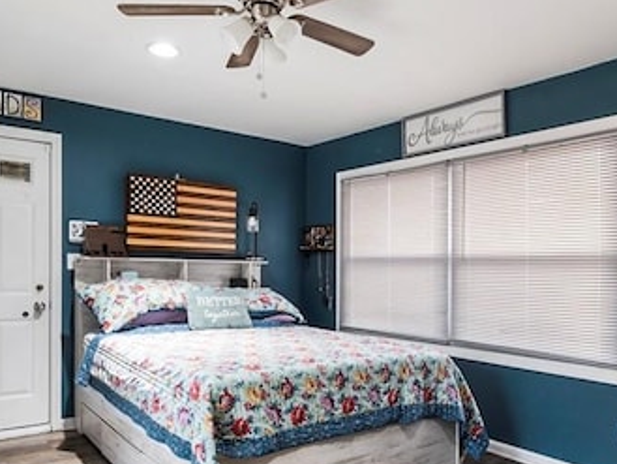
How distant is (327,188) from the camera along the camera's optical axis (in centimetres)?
528

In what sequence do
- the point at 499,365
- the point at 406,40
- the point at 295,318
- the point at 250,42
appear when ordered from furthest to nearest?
the point at 295,318, the point at 499,365, the point at 406,40, the point at 250,42

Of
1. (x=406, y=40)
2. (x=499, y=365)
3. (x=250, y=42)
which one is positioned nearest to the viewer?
(x=250, y=42)

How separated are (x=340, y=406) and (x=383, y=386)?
28 cm

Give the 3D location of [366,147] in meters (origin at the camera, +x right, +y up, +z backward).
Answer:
(0.51, 0.70, -4.86)

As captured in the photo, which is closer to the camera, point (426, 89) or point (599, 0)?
point (599, 0)

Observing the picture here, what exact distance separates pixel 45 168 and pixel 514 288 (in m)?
3.36

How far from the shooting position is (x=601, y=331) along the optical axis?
10.1ft

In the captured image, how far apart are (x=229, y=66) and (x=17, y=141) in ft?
6.95

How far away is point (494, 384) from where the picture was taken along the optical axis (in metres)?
3.61

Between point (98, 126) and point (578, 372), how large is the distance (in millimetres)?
3751

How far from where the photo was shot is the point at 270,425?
7.82 ft

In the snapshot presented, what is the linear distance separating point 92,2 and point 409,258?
2.68 metres

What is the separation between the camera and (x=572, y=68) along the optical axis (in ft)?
10.8

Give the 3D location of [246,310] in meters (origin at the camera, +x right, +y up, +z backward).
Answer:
(-0.43, -0.58, -4.09)

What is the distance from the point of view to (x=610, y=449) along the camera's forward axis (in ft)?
9.60

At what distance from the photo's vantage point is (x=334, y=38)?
243 cm

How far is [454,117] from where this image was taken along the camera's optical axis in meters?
4.00

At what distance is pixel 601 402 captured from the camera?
300cm

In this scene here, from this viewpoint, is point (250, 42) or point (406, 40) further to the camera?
point (406, 40)

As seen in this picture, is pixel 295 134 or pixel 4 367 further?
pixel 295 134

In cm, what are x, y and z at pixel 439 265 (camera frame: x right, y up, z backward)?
(98, -26, -412)

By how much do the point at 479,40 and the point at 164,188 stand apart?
2.68 metres
